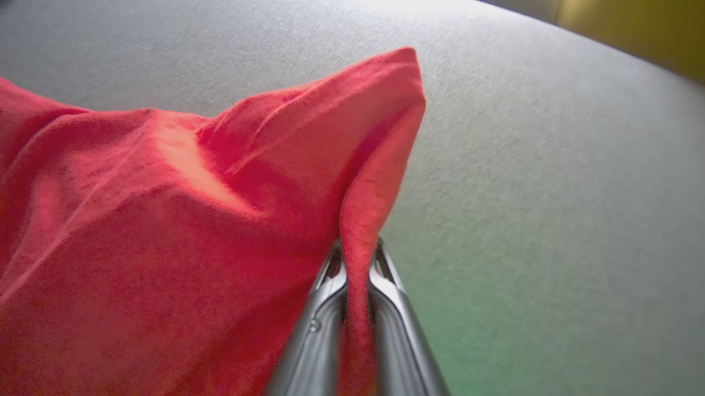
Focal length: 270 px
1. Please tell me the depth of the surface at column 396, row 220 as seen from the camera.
Roughly 0.155 metres.
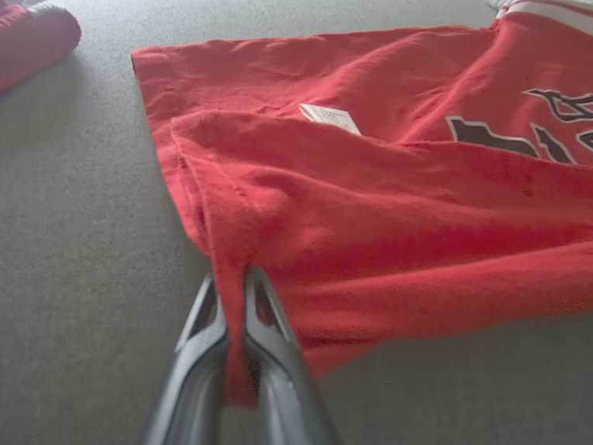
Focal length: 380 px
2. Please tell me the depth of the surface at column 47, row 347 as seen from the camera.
Roughly 0.117 metres.
